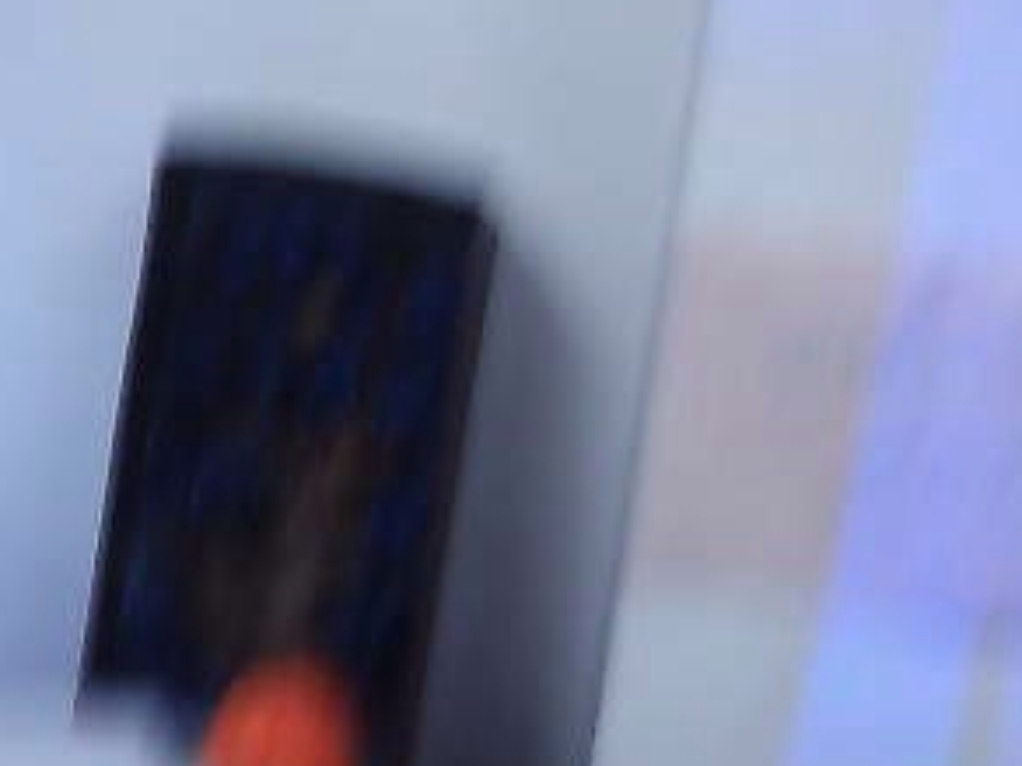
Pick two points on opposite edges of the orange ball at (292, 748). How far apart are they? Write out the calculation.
Actual size ~ 7.3 cm
Edge pixels: (204, 748), (358, 748)
Apparent size = 358 - 204 = 154 px
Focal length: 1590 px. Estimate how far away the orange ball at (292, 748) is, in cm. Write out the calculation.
Depth = focal length * actual size / apparent size = 1590 * 7.3 / 154 = 75.4 cm
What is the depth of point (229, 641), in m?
1.005
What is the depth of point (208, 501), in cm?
102.6
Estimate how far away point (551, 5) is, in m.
1.026
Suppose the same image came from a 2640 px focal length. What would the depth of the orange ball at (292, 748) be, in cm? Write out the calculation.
Depth = focal length * actual size / apparent size = 2640 * 7.3 / 154 = 125.1 cm
